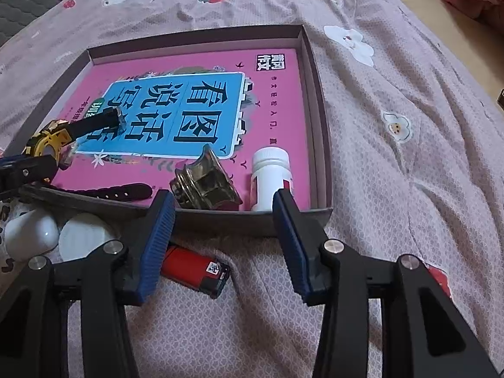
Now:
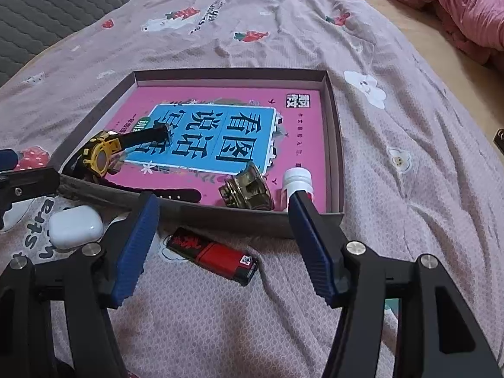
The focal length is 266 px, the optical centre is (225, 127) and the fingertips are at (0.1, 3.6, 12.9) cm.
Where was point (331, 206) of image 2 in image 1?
[316, 194]
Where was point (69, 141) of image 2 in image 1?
[19, 136]
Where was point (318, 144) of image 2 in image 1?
[296, 112]
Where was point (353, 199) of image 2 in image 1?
[344, 182]
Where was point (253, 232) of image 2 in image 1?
[221, 231]
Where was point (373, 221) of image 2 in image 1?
[370, 209]
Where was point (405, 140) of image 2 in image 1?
[401, 102]
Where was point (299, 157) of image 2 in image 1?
[274, 131]
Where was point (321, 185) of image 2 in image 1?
[302, 167]
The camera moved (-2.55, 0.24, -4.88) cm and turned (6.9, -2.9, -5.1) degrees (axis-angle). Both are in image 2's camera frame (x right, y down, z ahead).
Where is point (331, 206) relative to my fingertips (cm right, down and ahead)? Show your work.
Same point in image 1: (316, 194)
Lens distortion: too large to triangulate
Depth ≈ 20.4 cm
Right of the camera ≈ 8.9 cm
Down from the camera ≈ 6.6 cm
Offset = (right, down, depth) − fingertips = (8.9, 6.6, 20.4) − (0.1, 3.6, 12.9) = (8.8, 3.0, 7.5) cm
Would the fingertips close on that exact spot? no
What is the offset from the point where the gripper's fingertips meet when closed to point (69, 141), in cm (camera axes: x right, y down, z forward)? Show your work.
Same point in image 1: (19, 136)
Lens distortion: too large to triangulate
Depth ≈ 29.2 cm
Right of the camera ≈ -19.6 cm
Down from the camera ≈ 1.7 cm
Offset = (right, down, depth) − fingertips = (-19.6, 1.7, 29.2) − (0.1, 3.6, 12.9) = (-19.7, -1.9, 16.3) cm
Would the fingertips close on that exact spot? no
